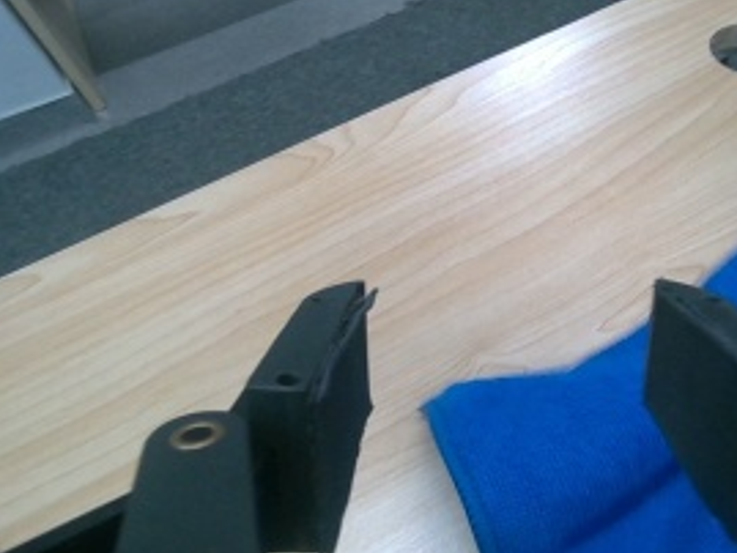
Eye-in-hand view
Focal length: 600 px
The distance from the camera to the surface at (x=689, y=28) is 35 cm.
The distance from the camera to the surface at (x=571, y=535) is 20 cm.
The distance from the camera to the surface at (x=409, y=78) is 126 cm.
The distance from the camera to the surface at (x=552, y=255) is 28 cm.
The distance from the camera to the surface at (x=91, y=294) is 32 cm.
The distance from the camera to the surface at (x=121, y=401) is 28 cm.
